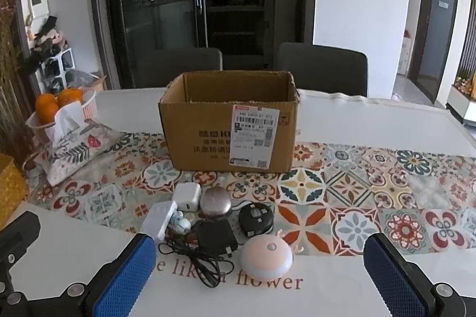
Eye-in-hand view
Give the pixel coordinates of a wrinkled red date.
Not in the image.

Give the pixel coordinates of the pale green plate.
No pale green plate visible.

To grasp the silver round case, what opening width is needed? Give it in centimetres. Number only.
5.1

pink round light visible? Reply YES or NO.
YES.

